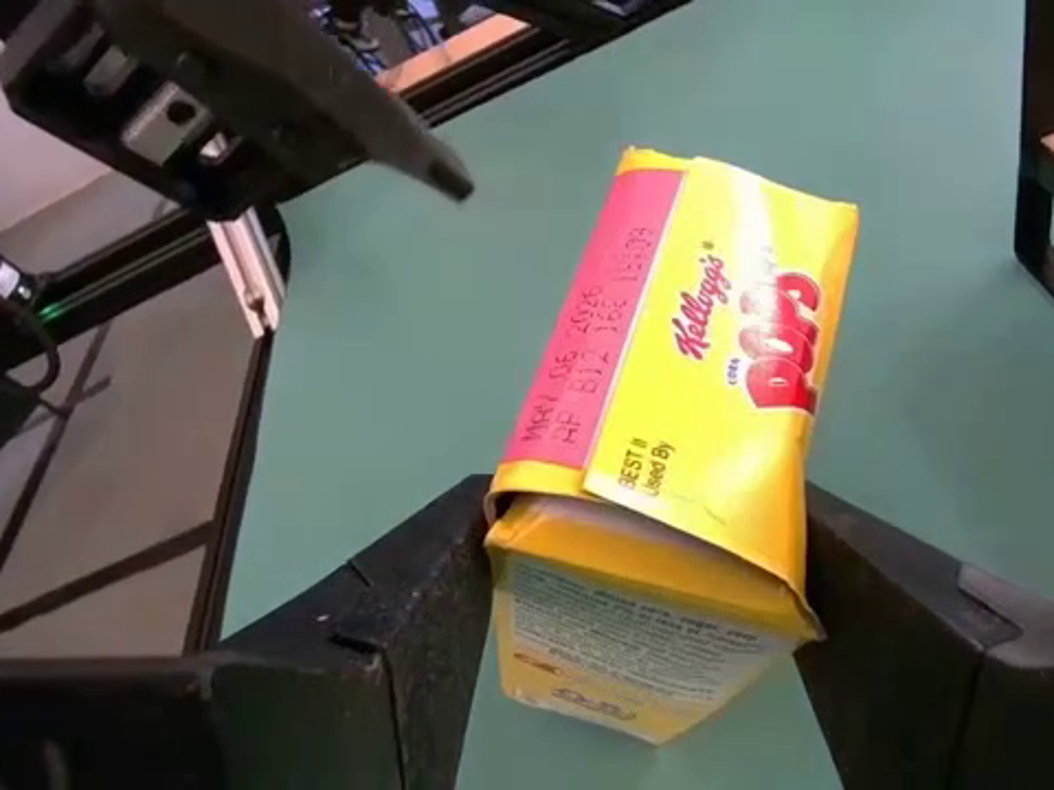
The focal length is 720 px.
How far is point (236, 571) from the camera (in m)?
0.256
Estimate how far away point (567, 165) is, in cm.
33.8
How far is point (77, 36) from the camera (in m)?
0.141
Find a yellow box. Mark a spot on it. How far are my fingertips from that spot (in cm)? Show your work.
Where the fingertips would meet: at (647, 511), depth ≈ 10.9 cm
Yellow box: at (644, 501), depth ≈ 7.8 cm
Ahead = object depth - fingertip depth = 7.8 - 10.9 = -3.1 cm
Right of the fingertips ≈ -0.3 cm
Down from the fingertips ≈ -0.6 cm
Total distance = sqrt(ahead^2 + right^2 + down^2) = sqrt((-3.1)^2 + (-0.3)^2 + (-0.6)^2) = 3.2 cm
